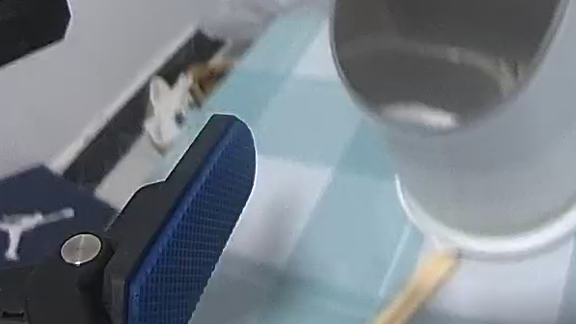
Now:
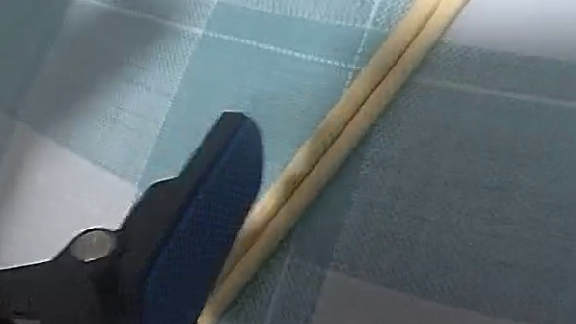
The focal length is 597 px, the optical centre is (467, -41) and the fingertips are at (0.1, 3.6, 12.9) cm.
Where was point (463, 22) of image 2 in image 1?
[437, 299]
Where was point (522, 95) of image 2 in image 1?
out of view
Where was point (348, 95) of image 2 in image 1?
out of view
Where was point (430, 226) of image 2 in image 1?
out of view
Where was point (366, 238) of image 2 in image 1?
out of view
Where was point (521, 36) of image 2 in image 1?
[471, 309]
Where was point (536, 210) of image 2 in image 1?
out of view
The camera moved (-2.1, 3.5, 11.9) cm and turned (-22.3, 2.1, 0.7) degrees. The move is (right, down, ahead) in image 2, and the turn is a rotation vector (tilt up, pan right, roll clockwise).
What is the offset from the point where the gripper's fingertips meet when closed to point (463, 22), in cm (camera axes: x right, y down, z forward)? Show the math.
Match in image 1: (437, 299)
Lens distortion: noticeable, but triangulation still works here
Without the rotation = (437, 299) rotated by (22.3, -2.1, -0.7) degrees = (422, 37)
Parallax in x = 422 − 463 = -41 px
Pixels from centre = 422 − 467 = -45 px
Depth = (focal length × move right − pixels from centre × move ahead) ÷ parallax = (597 × (-2.1) − (-45) × 11.9) ÷ (-41) = (-1253.7 − (-535.5)) ÷ (-41) = -718.2 ÷ (-41) = 17.5 cm
Right of the camera = (x − centre x) × depth ÷ focal length = (463 − 467) × 17.5 ÷ 597 = -0.1 cm
Down from the camera = (y − centre y) × depth ÷ focal length = (22 − (-41)) × 17.5 ÷ 597 = 1.8 cm
Offset = (right, down, depth) − fingertips = (-0.1, 1.8, 17.5) − (0.1, 3.6, 12.9) = (-0.2, -1.8, 4.6) cm
Between the fingers? no
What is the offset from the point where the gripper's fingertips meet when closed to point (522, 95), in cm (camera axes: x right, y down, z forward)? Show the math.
Match in image 1: out of view, so can't triangulate
Estimated depth ≈ 15.5 cm
Right of the camera = (x − centre x) × depth ÷ focal length = (522 − 467) × 15.5 ÷ 597 = 1.4 cm
Down from the camera = (y − centre y) × depth ÷ focal length = (95 − (-41)) × 15.5 ÷ 597 = 3.5 cm
Offset = (right, down, depth) − fingertips = (1.4, 3.5, 15.5) − (0.1, 3.6, 12.9) = (1.3, -0.1, 2.6) cm
Between the fingers? no
